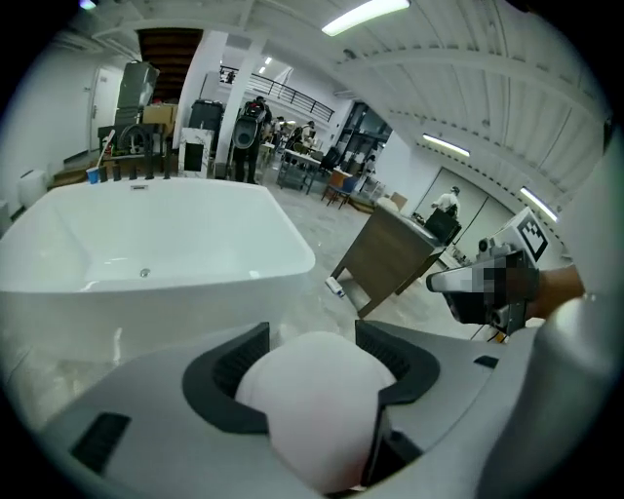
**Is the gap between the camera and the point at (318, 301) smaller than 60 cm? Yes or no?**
No.

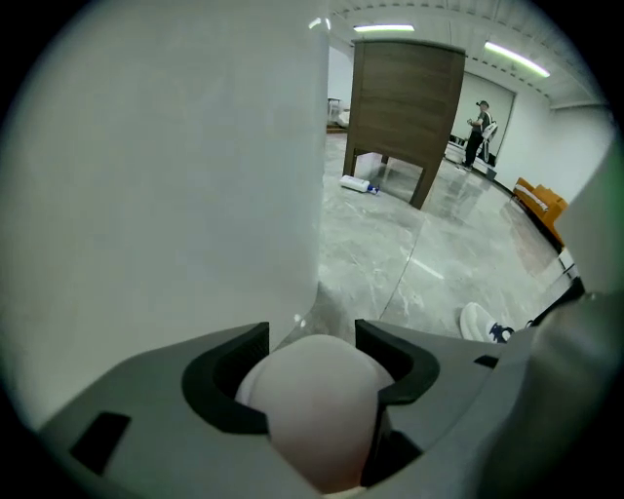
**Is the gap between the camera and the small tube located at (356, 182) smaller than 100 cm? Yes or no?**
Yes.

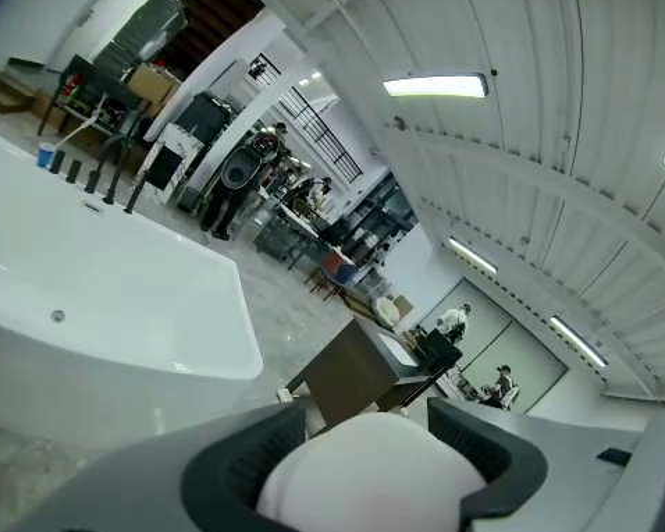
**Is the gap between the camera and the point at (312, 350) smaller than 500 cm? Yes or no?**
Yes.

